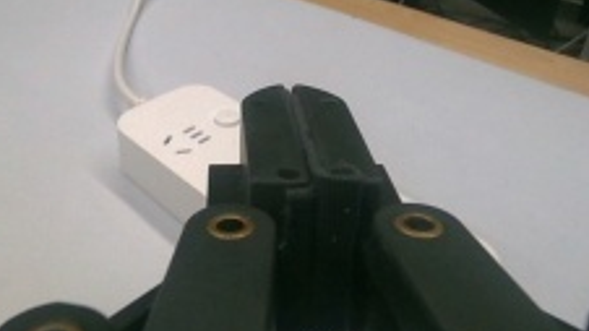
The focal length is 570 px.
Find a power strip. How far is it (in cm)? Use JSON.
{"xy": [183, 142], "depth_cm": 30.3}
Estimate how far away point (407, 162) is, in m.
0.338
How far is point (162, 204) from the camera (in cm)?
30.3
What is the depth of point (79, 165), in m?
0.333
